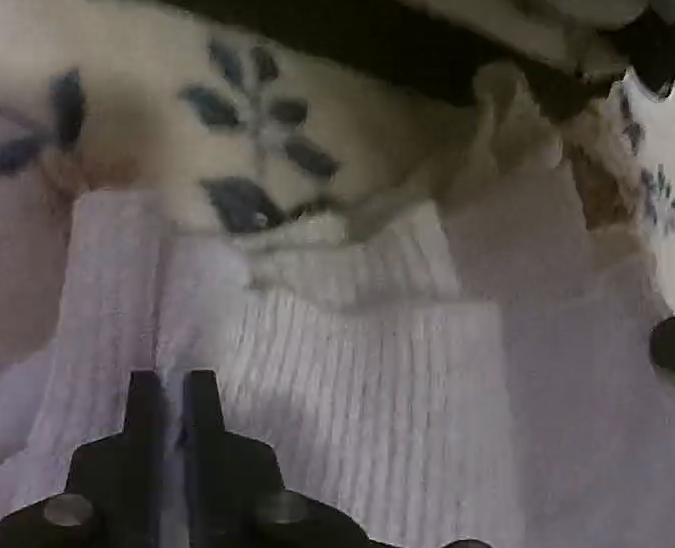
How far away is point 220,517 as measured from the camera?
0.082 meters

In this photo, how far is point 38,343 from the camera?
104 mm

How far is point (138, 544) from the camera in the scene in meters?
0.073

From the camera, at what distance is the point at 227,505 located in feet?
0.278

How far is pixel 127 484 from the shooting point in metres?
0.083

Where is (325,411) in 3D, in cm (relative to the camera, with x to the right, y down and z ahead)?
(-0.2, 3.0, 13.3)

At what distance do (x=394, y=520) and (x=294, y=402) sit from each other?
0.037 meters

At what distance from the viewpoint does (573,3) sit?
204mm

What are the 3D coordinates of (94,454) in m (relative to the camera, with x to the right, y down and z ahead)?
(-0.037, 0.029, 0.088)

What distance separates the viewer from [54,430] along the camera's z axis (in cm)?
9.8

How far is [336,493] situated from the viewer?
12.8cm

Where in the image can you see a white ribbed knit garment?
(362, 379)
